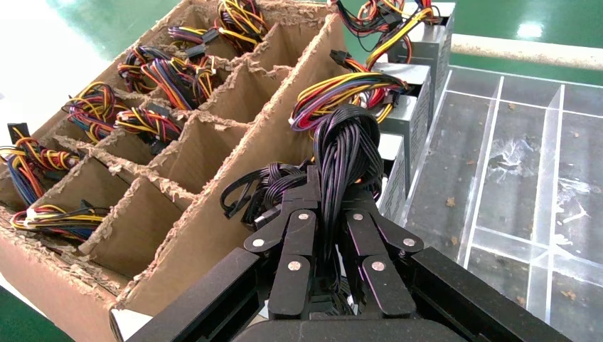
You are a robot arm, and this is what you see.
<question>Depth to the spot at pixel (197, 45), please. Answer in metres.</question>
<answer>around 0.455 m</answer>
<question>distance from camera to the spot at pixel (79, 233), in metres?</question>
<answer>around 0.282 m</answer>
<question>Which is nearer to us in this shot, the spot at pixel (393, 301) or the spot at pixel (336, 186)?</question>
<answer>the spot at pixel (393, 301)</answer>
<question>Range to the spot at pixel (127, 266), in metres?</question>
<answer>around 0.317 m</answer>
